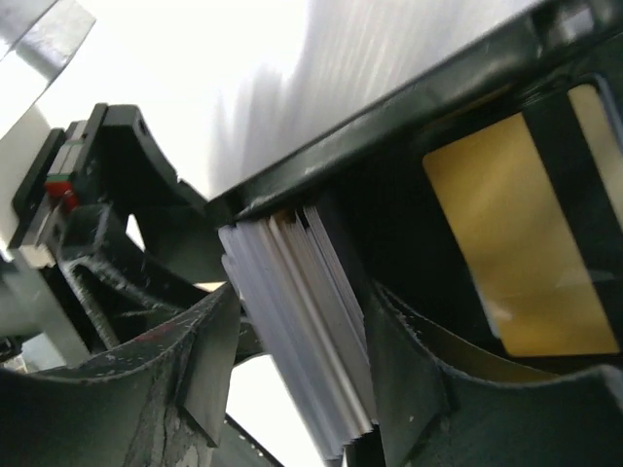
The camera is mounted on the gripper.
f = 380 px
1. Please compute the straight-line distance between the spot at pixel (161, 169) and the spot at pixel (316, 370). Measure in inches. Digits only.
4.4
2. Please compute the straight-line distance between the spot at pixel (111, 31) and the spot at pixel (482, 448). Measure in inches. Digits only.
11.4
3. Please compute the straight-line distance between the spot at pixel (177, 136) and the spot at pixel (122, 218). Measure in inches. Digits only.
3.6
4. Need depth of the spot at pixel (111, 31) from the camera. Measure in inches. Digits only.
9.5
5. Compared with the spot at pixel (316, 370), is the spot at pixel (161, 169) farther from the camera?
yep
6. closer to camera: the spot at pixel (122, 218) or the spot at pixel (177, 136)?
spot at pixel (122, 218)
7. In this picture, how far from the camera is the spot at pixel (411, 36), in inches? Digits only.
5.6
